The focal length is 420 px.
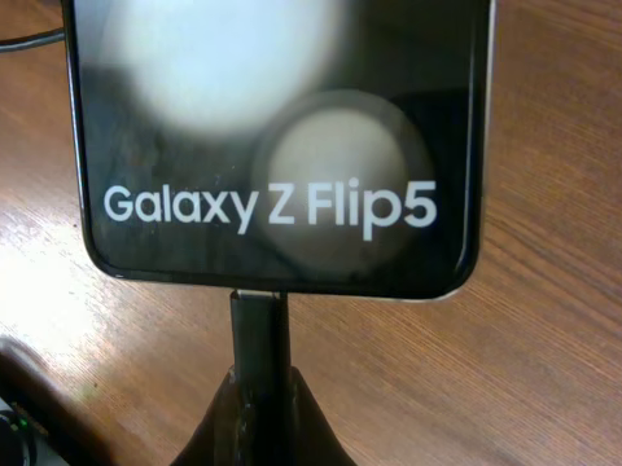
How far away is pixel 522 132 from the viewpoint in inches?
12.22

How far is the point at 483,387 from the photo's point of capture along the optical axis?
0.999 feet

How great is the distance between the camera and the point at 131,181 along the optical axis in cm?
7.2

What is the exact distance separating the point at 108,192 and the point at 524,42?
1.093ft

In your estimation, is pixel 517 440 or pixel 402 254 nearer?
pixel 402 254

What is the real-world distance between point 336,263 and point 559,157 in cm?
29.6

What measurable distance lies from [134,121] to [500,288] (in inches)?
11.53

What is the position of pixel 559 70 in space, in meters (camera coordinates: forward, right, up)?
(0.309, 0.173, 0.114)

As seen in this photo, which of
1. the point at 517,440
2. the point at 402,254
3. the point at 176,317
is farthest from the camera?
the point at 176,317

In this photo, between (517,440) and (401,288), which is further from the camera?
(517,440)

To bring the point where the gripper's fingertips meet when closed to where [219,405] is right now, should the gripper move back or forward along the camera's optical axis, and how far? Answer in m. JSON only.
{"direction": "back", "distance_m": 0.023}

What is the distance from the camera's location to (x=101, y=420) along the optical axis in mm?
364

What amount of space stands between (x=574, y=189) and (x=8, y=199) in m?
0.496

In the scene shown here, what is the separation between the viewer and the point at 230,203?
0.068 meters

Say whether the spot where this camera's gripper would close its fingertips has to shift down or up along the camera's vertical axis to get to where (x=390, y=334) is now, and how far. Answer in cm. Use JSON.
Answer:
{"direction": "down", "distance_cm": 4.1}

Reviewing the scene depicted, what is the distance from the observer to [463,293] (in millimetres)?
311

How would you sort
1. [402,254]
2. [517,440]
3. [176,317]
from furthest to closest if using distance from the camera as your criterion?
[176,317] > [517,440] > [402,254]

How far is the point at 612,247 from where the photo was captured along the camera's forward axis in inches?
11.62

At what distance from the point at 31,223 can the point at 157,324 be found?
0.562 ft

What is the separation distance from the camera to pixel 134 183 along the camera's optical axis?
2.82 inches

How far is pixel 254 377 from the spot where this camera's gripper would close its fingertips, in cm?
1.8

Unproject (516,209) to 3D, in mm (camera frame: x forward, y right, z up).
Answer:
(308, 143, 17)

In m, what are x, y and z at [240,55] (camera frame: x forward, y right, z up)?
(0.065, -0.011, 0.028)

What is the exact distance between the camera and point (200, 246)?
0.232 feet

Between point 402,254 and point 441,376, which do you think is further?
point 441,376

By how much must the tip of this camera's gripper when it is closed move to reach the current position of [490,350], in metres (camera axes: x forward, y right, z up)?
(0.211, 0.133, -0.047)
